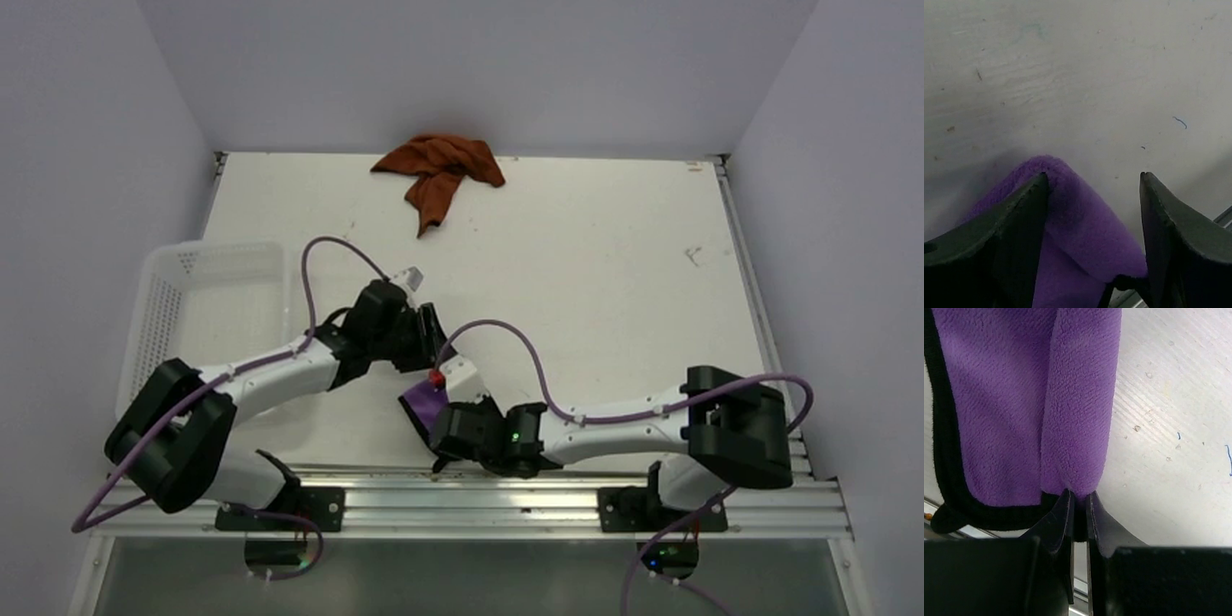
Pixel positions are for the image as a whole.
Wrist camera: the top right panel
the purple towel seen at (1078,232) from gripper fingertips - 2 inches.
